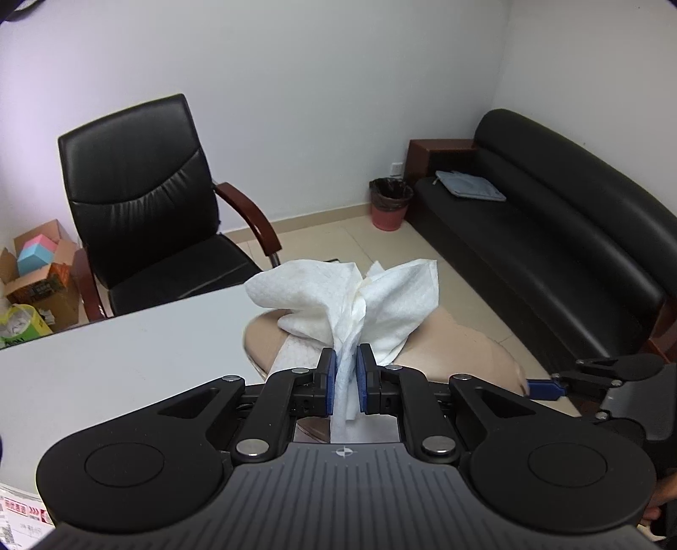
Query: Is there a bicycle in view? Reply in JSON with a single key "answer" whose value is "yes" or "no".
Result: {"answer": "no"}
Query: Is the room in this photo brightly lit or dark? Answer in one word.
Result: Bright
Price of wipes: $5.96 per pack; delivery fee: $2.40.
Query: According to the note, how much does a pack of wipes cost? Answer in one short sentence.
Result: A pack of wipes costs $5.96.
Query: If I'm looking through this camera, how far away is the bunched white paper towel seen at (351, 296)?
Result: 16.0 cm
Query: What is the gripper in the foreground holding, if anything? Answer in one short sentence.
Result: The gripper is holding a piece of white, cloth-like material.
